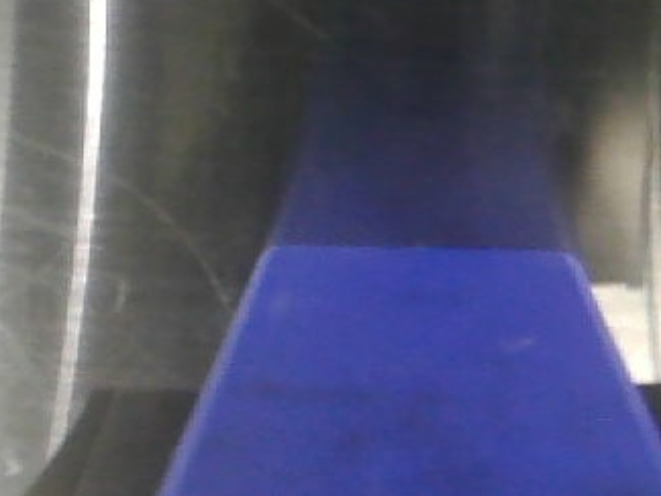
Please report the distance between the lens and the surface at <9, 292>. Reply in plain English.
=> Seen from the camera, the surface at <9, 292> lies at a depth of 15.1 centimetres.
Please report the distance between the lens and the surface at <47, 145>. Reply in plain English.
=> Seen from the camera, the surface at <47, 145> lies at a depth of 14.3 centimetres.
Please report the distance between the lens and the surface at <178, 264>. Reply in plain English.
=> Seen from the camera, the surface at <178, 264> lies at a depth of 14.7 centimetres.
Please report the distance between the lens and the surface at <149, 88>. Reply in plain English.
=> Seen from the camera, the surface at <149, 88> lies at a depth of 13.9 centimetres.
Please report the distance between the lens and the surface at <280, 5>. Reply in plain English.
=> Seen from the camera, the surface at <280, 5> lies at a depth of 13.4 centimetres.
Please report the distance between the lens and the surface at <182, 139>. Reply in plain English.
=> Seen from the camera, the surface at <182, 139> lies at a depth of 14.1 centimetres.
